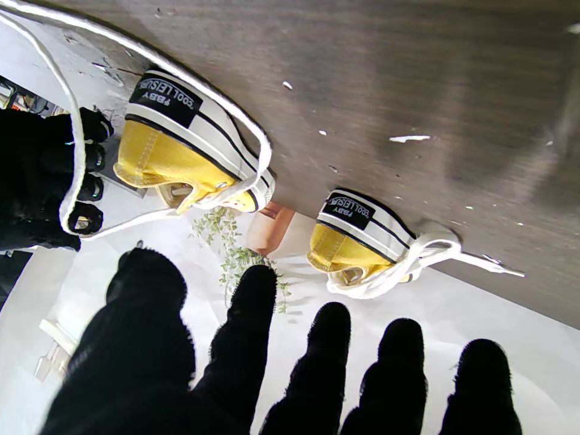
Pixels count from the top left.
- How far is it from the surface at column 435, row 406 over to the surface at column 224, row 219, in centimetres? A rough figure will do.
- 51 cm
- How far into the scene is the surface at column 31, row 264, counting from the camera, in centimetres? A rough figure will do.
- 92 cm
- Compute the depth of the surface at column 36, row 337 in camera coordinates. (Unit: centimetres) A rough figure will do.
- 86 cm
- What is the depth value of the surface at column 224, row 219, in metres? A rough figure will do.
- 0.71 m
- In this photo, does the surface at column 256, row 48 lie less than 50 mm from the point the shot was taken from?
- No
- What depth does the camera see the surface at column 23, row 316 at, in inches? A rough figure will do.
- 35 in
